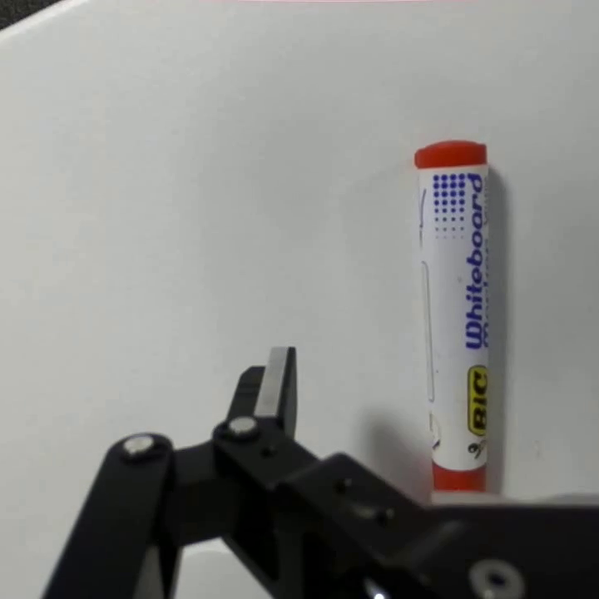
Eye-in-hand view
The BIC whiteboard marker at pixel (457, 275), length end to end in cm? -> It measures roughly 10.9 centimetres.
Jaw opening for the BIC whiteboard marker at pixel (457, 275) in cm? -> Approximately 1.8 centimetres.
